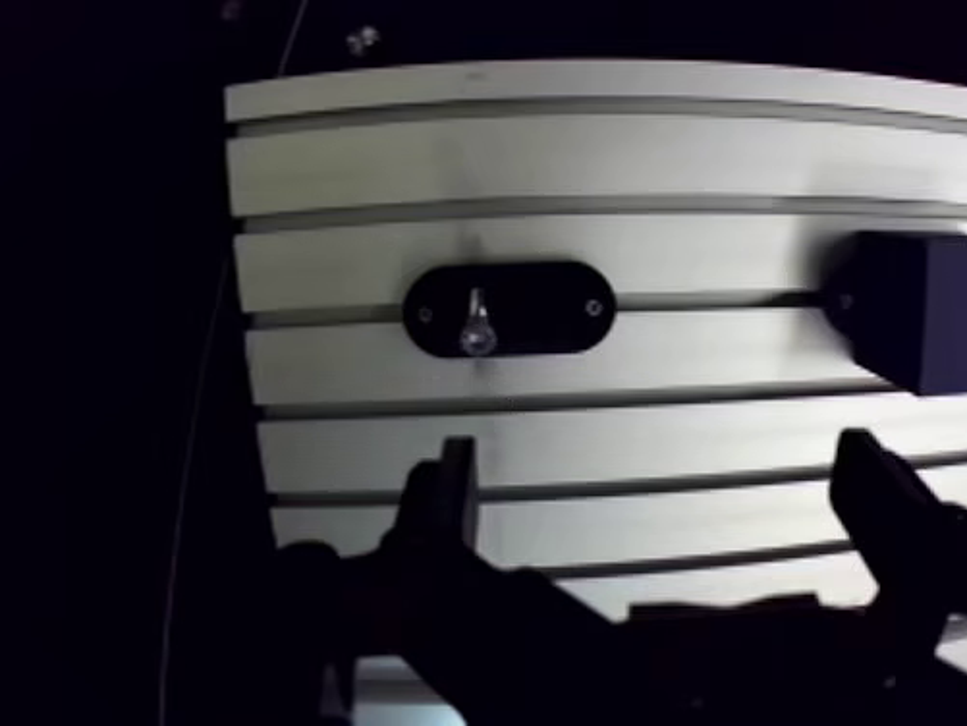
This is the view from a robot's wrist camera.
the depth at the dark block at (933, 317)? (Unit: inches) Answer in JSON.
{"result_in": 12.1}

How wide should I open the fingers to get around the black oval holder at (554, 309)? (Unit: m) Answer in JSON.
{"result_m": 0.046}

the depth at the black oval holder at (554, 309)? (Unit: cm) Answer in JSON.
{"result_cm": 35.9}

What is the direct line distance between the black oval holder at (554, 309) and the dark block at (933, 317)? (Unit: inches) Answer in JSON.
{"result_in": 7.2}

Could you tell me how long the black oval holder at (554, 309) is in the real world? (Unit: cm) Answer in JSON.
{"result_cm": 10.5}

